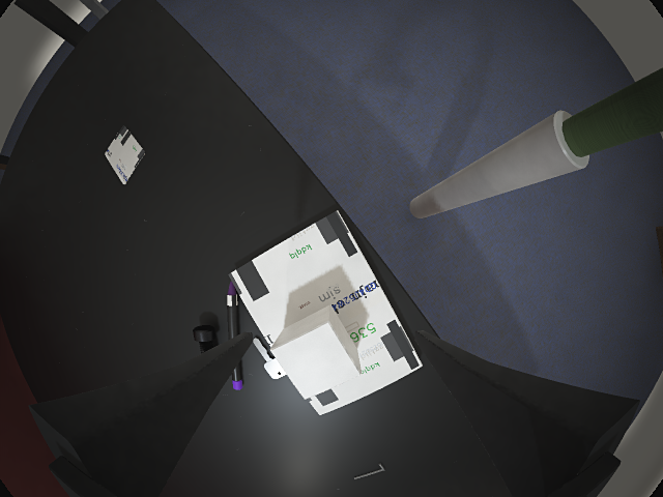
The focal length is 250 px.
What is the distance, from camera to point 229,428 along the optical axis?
0.250m

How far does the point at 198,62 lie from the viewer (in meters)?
0.244

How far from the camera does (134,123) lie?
0.247 m

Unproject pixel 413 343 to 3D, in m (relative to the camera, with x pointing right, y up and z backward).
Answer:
(0.087, -0.100, -0.242)

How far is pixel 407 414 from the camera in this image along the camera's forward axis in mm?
243

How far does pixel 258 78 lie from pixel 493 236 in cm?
134.0

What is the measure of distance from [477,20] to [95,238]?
2.085 m

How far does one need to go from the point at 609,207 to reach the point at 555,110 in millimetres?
781

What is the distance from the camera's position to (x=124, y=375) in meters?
0.253

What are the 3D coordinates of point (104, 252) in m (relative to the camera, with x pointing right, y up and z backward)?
(-0.319, -0.005, -0.251)

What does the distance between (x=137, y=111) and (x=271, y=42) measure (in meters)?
1.157

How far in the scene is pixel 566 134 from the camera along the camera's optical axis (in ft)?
0.678

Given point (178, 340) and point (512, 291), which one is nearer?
point (178, 340)

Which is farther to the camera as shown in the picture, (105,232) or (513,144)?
(513,144)

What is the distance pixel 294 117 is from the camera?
3.256 ft

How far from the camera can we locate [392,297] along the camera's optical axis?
0.794 feet

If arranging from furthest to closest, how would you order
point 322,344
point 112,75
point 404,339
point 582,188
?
point 582,188 > point 112,75 > point 404,339 > point 322,344

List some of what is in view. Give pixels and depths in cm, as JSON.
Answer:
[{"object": "book", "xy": [319, 284], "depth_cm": 22.9}, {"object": "bolt", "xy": [204, 337], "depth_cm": 22.4}, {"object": "hex key", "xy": [373, 472], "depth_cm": 24.3}, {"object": "block", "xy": [317, 353], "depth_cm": 17.7}, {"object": "card", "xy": [124, 154], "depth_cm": 24.7}, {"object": "marker", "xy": [233, 330], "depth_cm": 23.6}]
